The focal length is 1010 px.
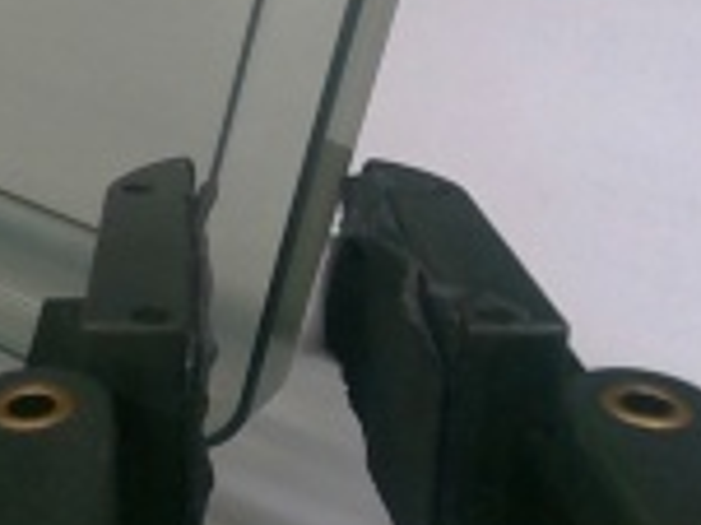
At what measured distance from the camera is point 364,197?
102 millimetres

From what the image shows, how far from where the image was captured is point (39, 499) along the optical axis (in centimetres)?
6.0

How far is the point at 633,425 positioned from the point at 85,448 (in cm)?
3.6

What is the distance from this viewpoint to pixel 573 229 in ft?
0.544

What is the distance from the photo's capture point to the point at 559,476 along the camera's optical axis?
73 millimetres

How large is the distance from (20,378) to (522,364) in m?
0.037

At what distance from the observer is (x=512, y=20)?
0.197 metres

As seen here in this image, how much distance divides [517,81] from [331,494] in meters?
0.087

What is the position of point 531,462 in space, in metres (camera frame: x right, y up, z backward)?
(0.013, -0.015, -0.079)

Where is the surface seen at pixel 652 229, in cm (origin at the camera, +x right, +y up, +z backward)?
(4.6, 0.5, -16.6)

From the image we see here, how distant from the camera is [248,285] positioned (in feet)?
0.363

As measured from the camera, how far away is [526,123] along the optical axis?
0.180 m

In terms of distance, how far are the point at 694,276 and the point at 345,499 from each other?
0.064m

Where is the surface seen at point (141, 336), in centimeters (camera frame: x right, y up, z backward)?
(-1.6, -0.6, -7.5)

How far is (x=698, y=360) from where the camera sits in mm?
152

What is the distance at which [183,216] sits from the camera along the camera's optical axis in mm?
92

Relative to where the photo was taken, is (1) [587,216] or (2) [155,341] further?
(1) [587,216]

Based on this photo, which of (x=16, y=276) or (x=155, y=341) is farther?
(x=16, y=276)

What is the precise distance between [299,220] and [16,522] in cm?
5.5

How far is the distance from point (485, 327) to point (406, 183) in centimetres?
2.8
